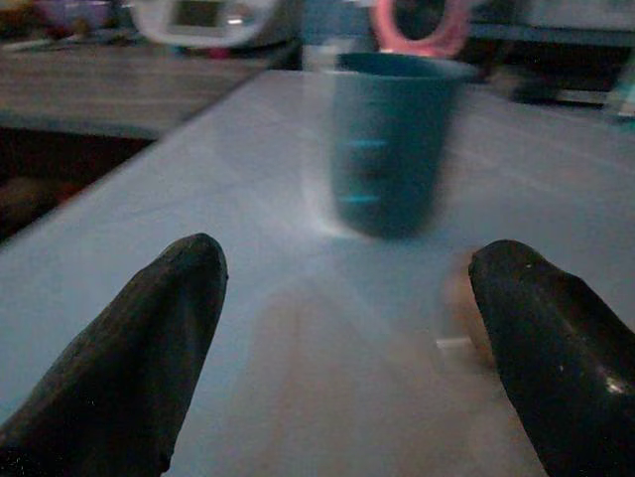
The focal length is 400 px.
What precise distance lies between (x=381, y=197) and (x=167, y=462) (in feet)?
0.535

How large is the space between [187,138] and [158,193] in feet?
0.414

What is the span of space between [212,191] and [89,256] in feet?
0.336

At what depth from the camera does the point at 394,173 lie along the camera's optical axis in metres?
0.204

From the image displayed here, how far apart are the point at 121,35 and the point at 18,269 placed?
902 millimetres

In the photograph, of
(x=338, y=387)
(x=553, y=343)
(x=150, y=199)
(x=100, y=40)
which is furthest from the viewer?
(x=100, y=40)

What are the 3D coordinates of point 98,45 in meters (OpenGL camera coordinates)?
(-0.474, 0.404, -0.857)

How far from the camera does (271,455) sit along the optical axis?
0.128 meters

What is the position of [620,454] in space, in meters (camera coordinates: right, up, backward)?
(0.042, -0.031, -0.057)

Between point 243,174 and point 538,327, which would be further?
point 243,174

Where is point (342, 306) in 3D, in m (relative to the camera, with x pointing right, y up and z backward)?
(0.012, -0.036, -0.196)

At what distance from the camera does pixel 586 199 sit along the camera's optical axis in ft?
1.013

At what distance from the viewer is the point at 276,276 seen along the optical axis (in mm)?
214

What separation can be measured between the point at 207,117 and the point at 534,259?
1.433ft

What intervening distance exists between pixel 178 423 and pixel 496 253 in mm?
77

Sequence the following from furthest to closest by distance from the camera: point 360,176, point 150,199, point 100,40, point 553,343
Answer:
point 100,40 > point 150,199 > point 360,176 > point 553,343

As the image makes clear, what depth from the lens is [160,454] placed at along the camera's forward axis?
2.69 inches

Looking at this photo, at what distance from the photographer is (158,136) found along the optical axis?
41.2 cm

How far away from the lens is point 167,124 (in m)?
0.425

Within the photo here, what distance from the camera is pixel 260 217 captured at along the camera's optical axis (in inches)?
10.48

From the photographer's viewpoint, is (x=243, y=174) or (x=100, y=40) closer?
(x=243, y=174)

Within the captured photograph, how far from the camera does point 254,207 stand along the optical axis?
0.913 feet

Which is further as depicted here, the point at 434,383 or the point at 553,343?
the point at 434,383
